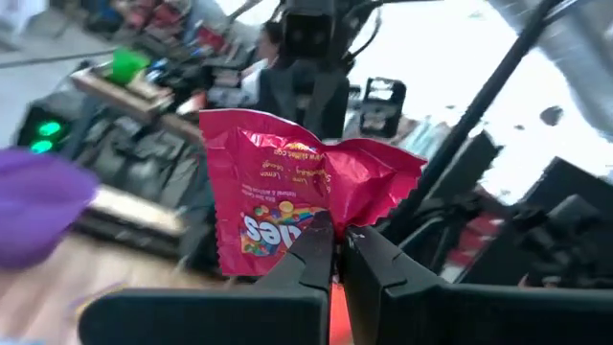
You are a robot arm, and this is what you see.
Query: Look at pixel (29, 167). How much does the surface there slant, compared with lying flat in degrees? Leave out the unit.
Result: 77
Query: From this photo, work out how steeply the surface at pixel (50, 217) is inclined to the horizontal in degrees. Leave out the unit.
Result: 85
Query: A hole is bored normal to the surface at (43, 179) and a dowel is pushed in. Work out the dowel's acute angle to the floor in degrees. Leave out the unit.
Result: 12
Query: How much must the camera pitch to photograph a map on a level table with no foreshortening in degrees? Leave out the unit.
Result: 78
